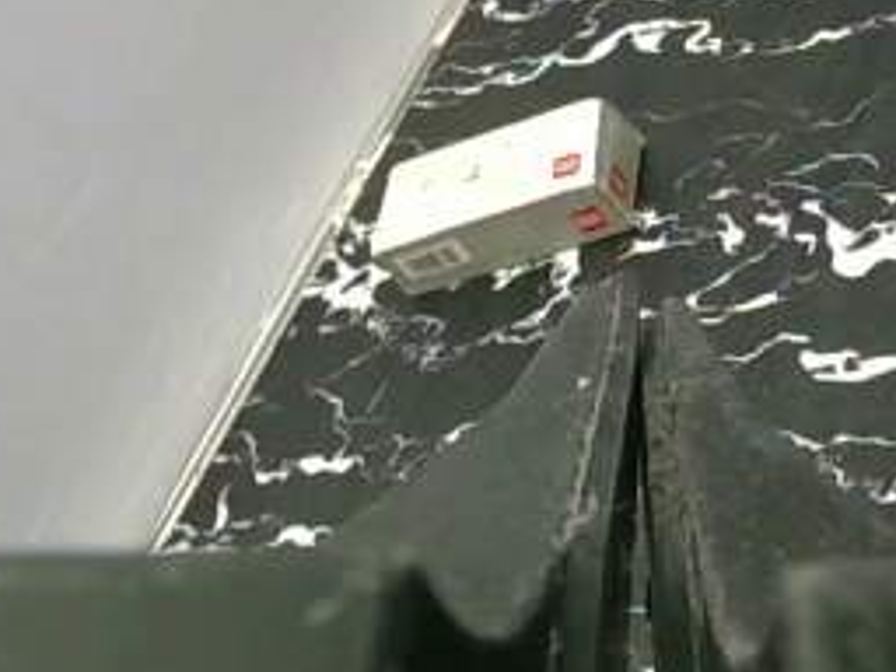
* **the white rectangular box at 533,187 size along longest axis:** 12 cm
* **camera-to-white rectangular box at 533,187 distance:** 58 cm
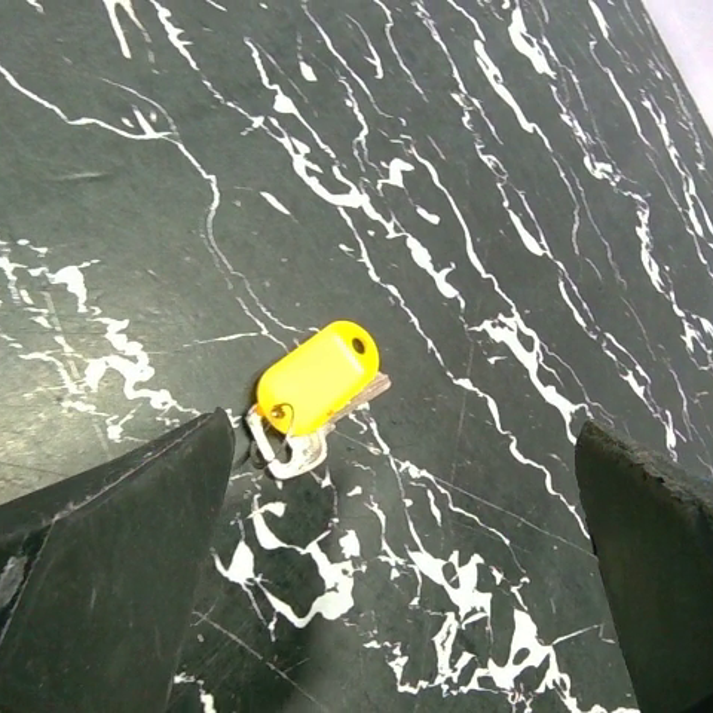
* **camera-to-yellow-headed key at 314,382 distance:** 17 cm
